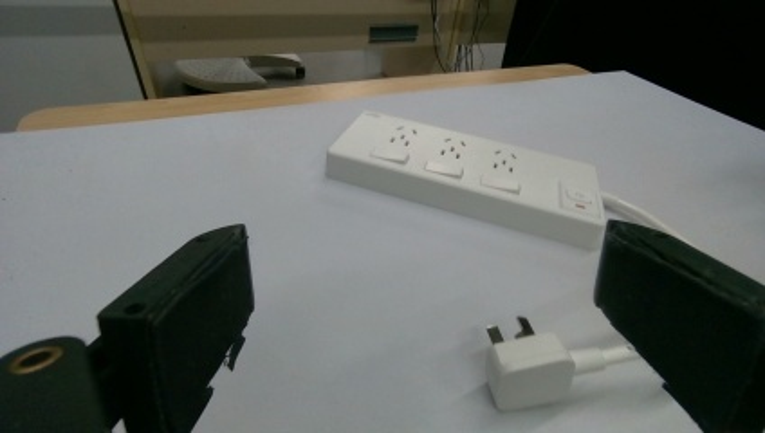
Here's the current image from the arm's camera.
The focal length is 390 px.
Q: Would the white power strip have to move rightward in the picture to reach its centre?
[a] yes
[b] no
A: b
Q: Suppose scene points in front of the lens get negative z values. Which object's z is the minimum of the two, the white plug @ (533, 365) or the white power strip?
[a] the white plug
[b] the white power strip
A: b
